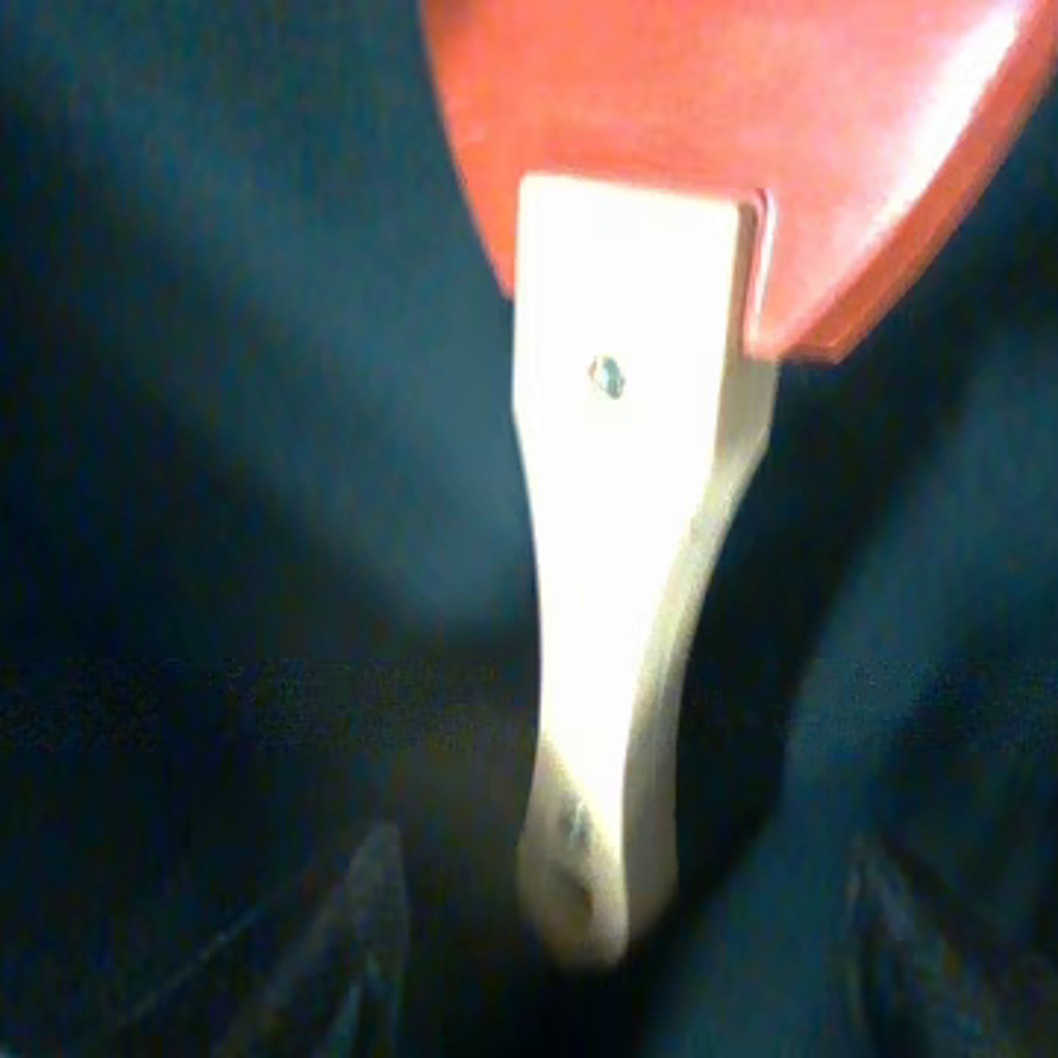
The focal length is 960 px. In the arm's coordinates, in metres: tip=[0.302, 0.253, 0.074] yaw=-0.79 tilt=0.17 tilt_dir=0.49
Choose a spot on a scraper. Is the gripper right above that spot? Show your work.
Scraper: at (733, 151)
Where the gripper would land: (608, 685)
Error right in the image ≈ 0.015 m
Error up in the image ≈ 0.071 m
Image right, in the arm's axes = (cos(yaw), sin(yaw)) = (cos(-0.79), sin(-0.79)) = (0.704, -0.710)
Image up, in the arm's axes = (-sin(yaw), cos(yaw)) = (0.710, 0.704)
Move = error right × image right + error up × image up = 0.015 × (0.704, -0.710) + 0.071 × (0.710, 0.704) = (0.061, 0.039) m
Target = tip + move = (0.302, 0.253) + (0.061, 0.039) = (0.363, 0.292) m
Length of the move = √(0.061² + 0.039²) = 0.072 m
Lined up (within 0.02 m)? 0.072 ≥ 0.02, so no
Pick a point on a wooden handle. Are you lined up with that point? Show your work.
Wooden handle: at (642, 395)
Where the gripper would land: (608, 685)
Error right in the image ≈ 0.004 m
Error up in the image ≈ 0.042 m
Image right, in the arm's axes = (cos(yaw), sin(yaw)) = (cos(-0.79), sin(-0.79)) = (0.704, -0.710)
Image up, in the arm's axes = (-sin(yaw), cos(yaw)) = (0.710, 0.704)
Move = error right × image right + error up × image up = 0.004 × (0.704, -0.710) + 0.042 × (0.710, 0.704) = (0.033, 0.027) m
Target = tip + move = (0.302, 0.253) + (0.033, 0.027) = (0.335, 0.280) m
Length of the move = √(0.033² + 0.027²) = 0.043 m
Lined up (within 0.02 m)? 0.043 ≥ 0.02, so no
